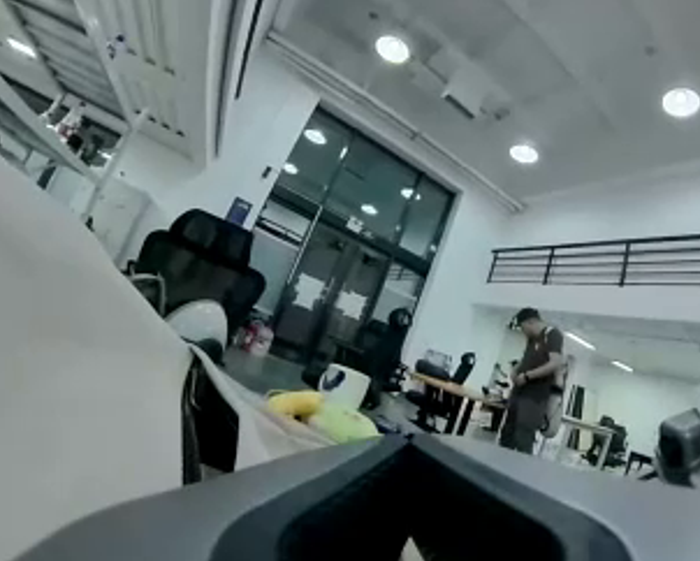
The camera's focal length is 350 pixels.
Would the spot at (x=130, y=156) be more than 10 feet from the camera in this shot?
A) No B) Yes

B) Yes

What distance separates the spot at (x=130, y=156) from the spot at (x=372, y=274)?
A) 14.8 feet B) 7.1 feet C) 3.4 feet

A) 14.8 feet

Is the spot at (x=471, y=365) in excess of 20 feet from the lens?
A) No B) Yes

A) No

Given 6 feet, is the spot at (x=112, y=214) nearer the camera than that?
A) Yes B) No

B) No

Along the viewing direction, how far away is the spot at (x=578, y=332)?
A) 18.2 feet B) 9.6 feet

A) 18.2 feet

